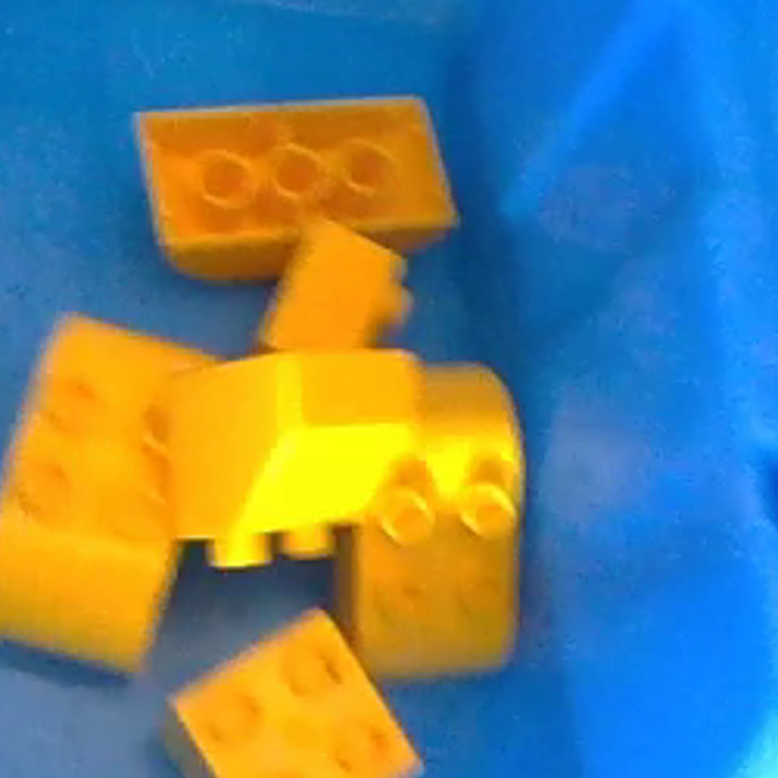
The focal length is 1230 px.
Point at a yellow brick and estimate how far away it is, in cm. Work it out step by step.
Position in the image: (76, 555)
Endpoints: (49, 649), (143, 336)
Size in pixels = sqrt((143 - 49)**2 + (649 - 336)**2) = 327 px
True size ~ 5.9 cm
Depth = focal length * true size / size in pixels = 1230 * 5.9 / 327 = 22.2 cm
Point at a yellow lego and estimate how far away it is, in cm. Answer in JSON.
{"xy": [290, 748], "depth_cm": 20.9}
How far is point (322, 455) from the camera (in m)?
0.210
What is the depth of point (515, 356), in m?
0.251
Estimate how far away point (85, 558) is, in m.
0.212
